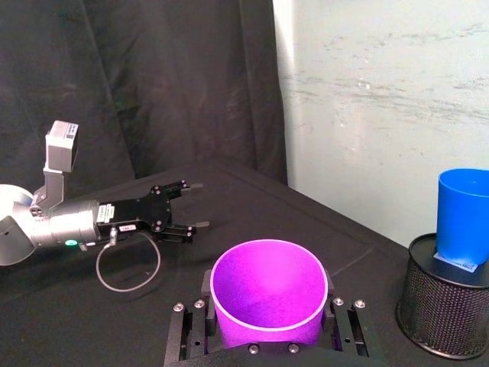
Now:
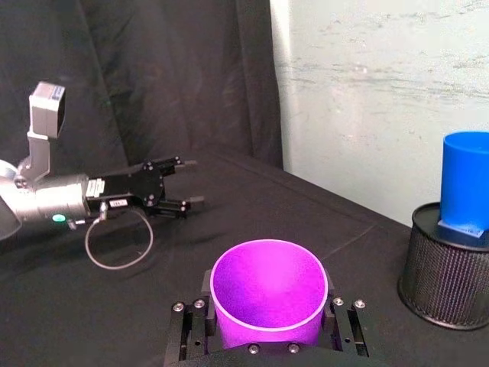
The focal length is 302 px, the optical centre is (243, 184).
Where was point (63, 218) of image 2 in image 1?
[75, 242]
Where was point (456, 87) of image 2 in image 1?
[457, 107]
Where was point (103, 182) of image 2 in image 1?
[113, 207]
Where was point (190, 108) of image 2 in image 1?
[195, 122]
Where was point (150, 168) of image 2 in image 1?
[158, 192]
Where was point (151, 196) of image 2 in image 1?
[159, 222]
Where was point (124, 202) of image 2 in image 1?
[133, 227]
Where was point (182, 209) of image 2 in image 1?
[189, 234]
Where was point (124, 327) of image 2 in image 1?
[133, 350]
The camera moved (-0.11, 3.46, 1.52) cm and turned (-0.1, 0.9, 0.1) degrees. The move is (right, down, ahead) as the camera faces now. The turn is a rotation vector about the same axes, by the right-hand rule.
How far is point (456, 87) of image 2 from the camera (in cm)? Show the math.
In image 1: (457, 107)
Lens distortion: small
Without the rotation = (457, 107) rotated by (0.1, -0.9, -0.1) degrees = (450, 107)
Parallax in y = 107 - 87 = 20 px
Pixels from centre = 107 - 184 = -77 px
Depth = (focal length * move down - pixels from centre * move ahead) / parallax = (302 * 3.46 - (-77) * 1.52) / 20 = (1044.92 - (-117.04)) / 20 = 1161.96 / 20 = 58.1 cm
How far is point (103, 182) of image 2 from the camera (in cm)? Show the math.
In image 1: (113, 207)
Lens distortion: small
Without the rotation = (113, 207) rotated by (0.1, -0.9, -0.1) degrees = (107, 207)
Parallax in y = 207 - 182 = 25 px
Pixels from centre = 207 - 184 = 23 px
Depth = (focal length * move down - pixels from centre * move ahead) / parallax = (302 * 3.46 - 23 * 1.52) / 25 = (1044.92 - 34.96) / 25 = 1009.96 / 25 = 40.4 cm
